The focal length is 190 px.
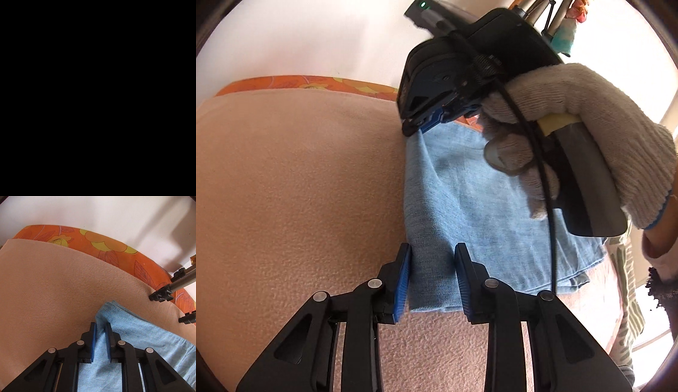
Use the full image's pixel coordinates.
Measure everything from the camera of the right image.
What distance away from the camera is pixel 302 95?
0.580ft

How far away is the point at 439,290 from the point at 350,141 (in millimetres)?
157

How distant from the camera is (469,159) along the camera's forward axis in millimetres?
217

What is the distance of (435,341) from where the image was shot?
0.10m

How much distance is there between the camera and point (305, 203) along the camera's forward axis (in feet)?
0.37

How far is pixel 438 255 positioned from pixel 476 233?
57 mm

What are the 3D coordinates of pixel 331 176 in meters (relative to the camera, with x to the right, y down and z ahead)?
(-0.085, -0.020, 0.136)

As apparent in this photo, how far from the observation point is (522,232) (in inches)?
6.97

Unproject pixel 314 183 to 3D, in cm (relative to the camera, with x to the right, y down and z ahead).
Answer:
(-9.5, -1.3, 12.5)

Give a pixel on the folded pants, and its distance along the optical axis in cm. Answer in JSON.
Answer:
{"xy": [467, 205], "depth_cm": 17.1}

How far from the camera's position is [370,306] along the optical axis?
0.06m

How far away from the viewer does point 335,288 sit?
94 millimetres

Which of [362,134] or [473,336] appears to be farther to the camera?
[362,134]

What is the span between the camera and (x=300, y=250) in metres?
0.10

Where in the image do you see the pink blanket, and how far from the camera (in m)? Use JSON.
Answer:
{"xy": [295, 187], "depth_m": 0.115}

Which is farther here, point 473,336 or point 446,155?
point 446,155

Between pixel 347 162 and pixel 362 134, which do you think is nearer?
pixel 347 162

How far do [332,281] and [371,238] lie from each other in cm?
4.2

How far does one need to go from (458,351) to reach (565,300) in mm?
151
